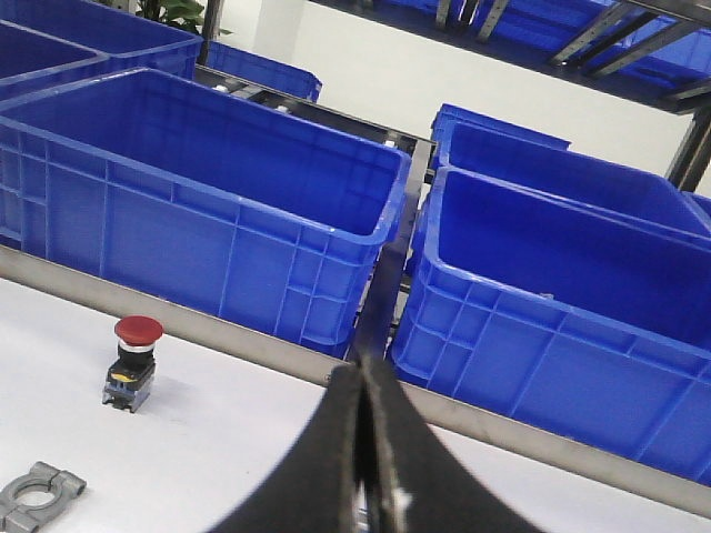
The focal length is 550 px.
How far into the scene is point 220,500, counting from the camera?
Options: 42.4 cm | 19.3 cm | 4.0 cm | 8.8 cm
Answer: 42.4 cm
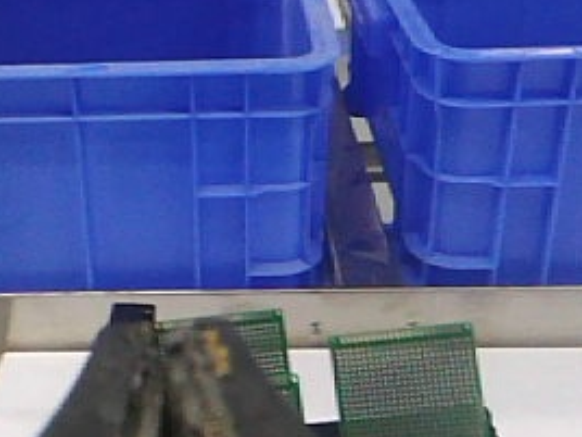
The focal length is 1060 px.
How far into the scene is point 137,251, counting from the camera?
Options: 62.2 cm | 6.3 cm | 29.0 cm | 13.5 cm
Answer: 62.2 cm
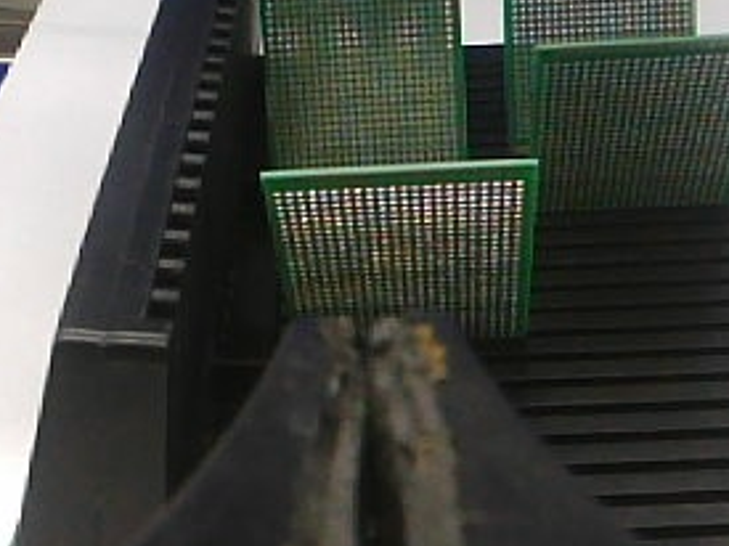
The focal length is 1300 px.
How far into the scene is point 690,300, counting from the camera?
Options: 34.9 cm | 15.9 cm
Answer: 34.9 cm
